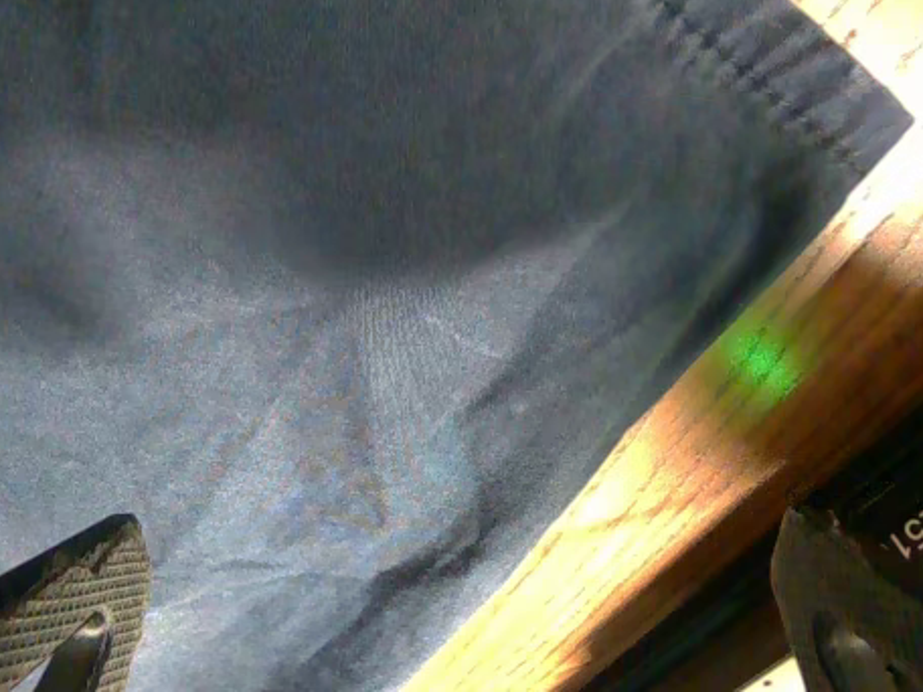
<question>Is the fingertip distance to the blue cloth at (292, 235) shorter than 1.1 inches? Yes or no?</question>
<answer>No.</answer>
